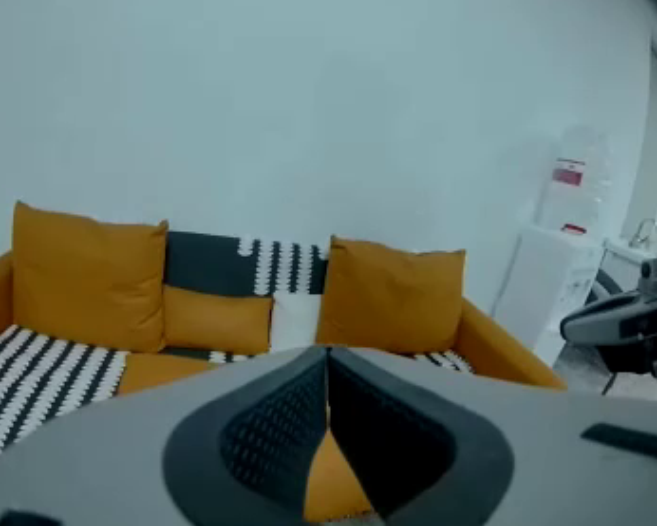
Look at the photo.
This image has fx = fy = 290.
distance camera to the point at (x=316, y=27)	71.0 cm.
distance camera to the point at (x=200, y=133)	77.5 cm.
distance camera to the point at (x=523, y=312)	123.8 cm.
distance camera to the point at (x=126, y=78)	64.1 cm.
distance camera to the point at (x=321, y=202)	95.9 cm.
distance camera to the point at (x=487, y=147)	102.4 cm.
